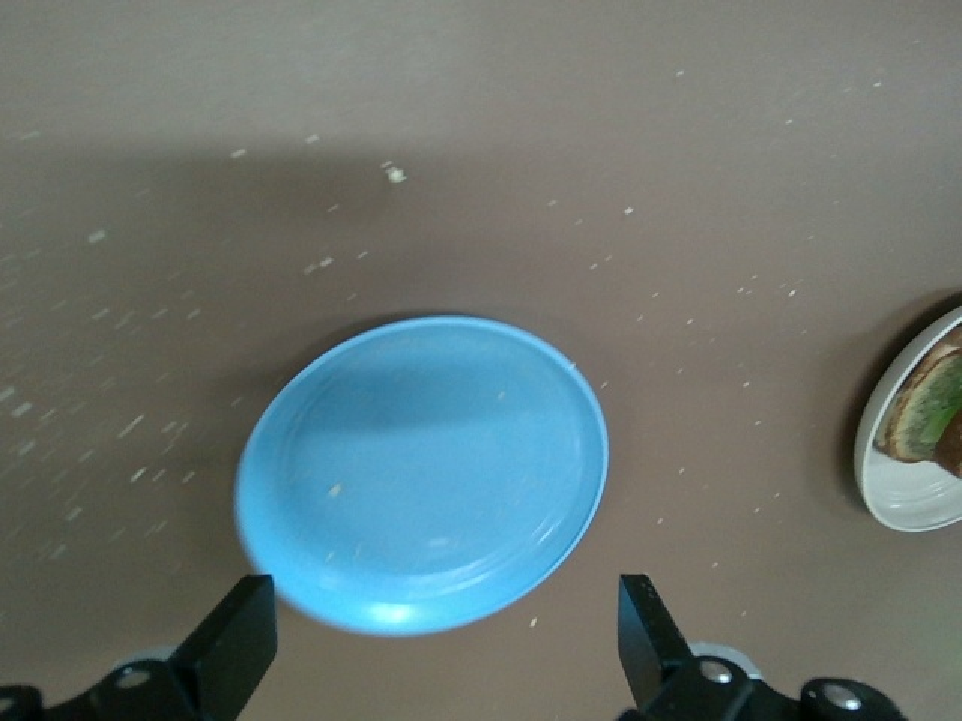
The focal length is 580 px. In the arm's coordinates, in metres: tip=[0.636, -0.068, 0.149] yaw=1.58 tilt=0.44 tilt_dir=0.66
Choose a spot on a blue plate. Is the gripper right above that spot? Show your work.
Blue plate: pixel (424, 469)
Where the gripper would land: (383, 371)
Gap right in the picture ≈ 0.017 m
Gap up in the picture ≈ -0.064 m
Picture right, in the arm's axes = (cos(yaw), sin(yaw)) = (cos(1.58), sin(1.58)) = (-0.009, 1.000)
Picture up, in the arm's axes = (-sin(yaw), cos(yaw)) = (-1.000, -0.009)
Move = gap right · picture right + gap up · picture up = 0.017 · (-0.009, 1.000) + (-0.064) · (-1.000, -0.009) = (0.064, 0.018) m
Goal = tip + move = (0.636, -0.068) + (0.064, 0.018) = (0.700, -0.050) m
Length of the move = √(0.064² + 0.018²) = 0.066 m
Lined up (within 0.02 m)? 0.066 ≥ 0.02, so no
